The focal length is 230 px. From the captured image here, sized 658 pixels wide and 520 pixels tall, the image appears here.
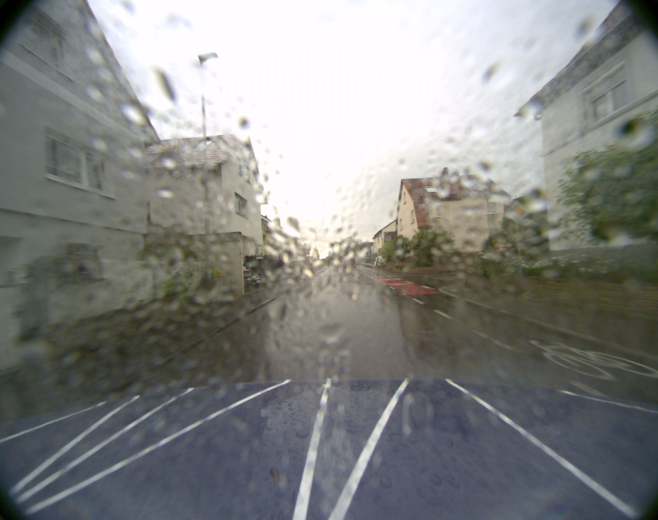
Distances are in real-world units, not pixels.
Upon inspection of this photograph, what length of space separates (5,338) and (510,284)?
11.7 meters

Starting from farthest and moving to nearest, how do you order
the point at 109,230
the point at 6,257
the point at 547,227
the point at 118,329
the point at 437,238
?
the point at 437,238, the point at 547,227, the point at 109,230, the point at 6,257, the point at 118,329

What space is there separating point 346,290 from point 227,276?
6.00 meters

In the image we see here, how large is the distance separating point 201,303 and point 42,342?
3.82 meters

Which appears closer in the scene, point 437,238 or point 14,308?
point 14,308

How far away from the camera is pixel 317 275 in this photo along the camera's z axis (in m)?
28.0

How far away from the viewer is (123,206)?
7132 millimetres

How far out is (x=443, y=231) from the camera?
1976cm

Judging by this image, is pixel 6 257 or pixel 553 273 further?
pixel 553 273

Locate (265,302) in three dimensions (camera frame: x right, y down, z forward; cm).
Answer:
(-268, 163, 957)

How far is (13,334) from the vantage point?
3.16m

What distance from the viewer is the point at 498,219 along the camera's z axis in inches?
902

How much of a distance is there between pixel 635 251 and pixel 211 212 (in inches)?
650

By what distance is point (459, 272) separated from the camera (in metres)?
19.2

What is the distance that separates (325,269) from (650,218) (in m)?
38.4

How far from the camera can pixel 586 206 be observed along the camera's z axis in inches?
210

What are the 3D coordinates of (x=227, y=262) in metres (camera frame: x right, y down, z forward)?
(-4.57, 0.00, 10.22)

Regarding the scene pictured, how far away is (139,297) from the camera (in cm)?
508

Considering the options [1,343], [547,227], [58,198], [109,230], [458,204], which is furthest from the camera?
[458,204]

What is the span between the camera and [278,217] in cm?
4721

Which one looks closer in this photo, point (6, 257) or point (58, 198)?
point (6, 257)

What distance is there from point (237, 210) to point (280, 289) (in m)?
6.21

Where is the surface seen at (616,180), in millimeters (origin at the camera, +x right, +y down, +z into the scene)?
(5998, -1718, 4848)
